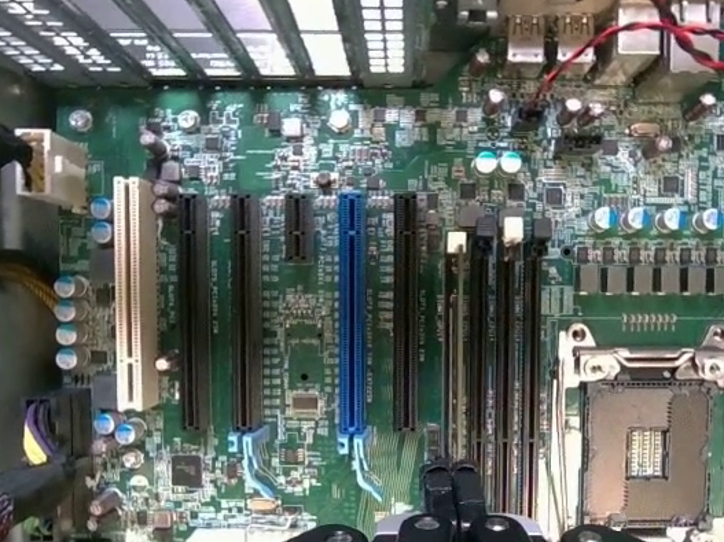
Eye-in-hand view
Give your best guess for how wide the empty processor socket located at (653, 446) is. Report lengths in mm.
In reality, the empty processor socket located at (653, 446) is 46 mm wide.
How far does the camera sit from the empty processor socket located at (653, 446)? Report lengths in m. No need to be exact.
The z-distance from the camera to the empty processor socket located at (653, 446) is 0.21 m.
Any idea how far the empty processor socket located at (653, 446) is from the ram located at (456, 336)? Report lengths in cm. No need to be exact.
Straight-line distance, the empty processor socket located at (653, 446) to the ram located at (456, 336): 9 cm.
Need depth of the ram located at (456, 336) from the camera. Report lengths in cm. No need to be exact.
The distance between the lens and the ram located at (456, 336) is 21 cm.
